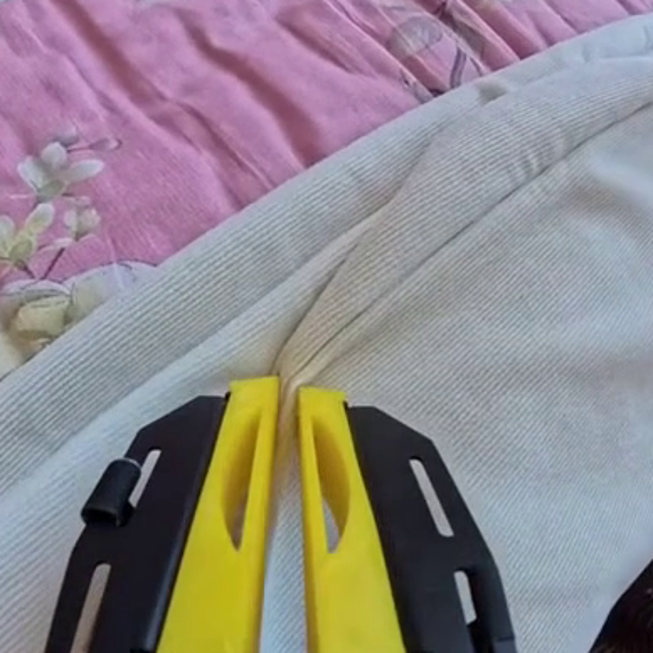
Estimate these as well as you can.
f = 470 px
distance camera the spot at pixel (347,58)
[cm] Digits only.
30.7
Could you estimate how far the spot at pixel (148,53) is from the camera in cm? Digits only.
27.6
Judge whether the spot at pixel (113,42) lies more than 10 cm away from the camera.
yes
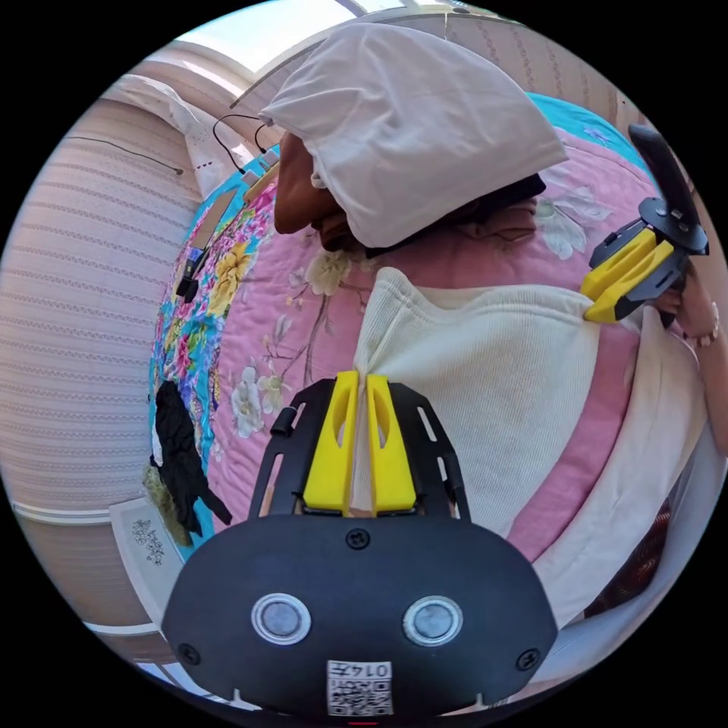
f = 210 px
distance camera the spot at pixel (444,262)
[cm] Digits only.
27.0
Could you estimate how far the spot at pixel (180,432) is from the camera in cm? Digits only.
64.1
Judge whether the spot at pixel (400,209) lies more than 10 cm away from the camera.
yes
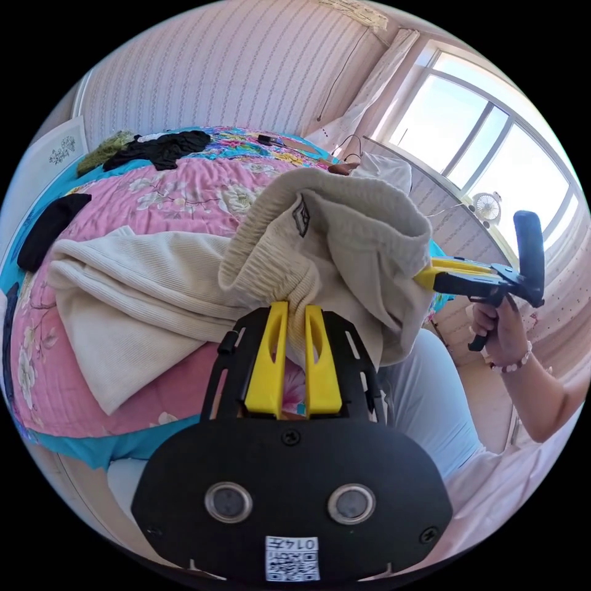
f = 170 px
distance camera the spot at pixel (437,214)
[cm] Digits only.
132.3
Could you estimate how far the spot at pixel (241,390) is from the camera in cm? Digits only.
6.4
Judge whether the spot at pixel (195,202) lies more than 90 cm away from the camera.
no
